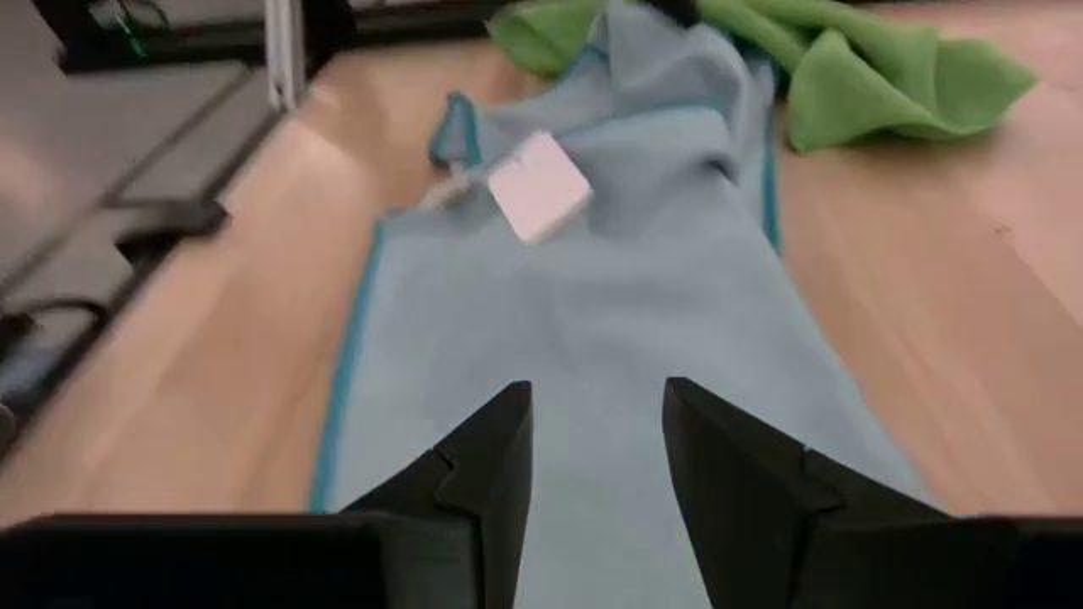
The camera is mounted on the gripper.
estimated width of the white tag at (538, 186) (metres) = 0.035
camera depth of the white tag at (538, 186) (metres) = 0.232
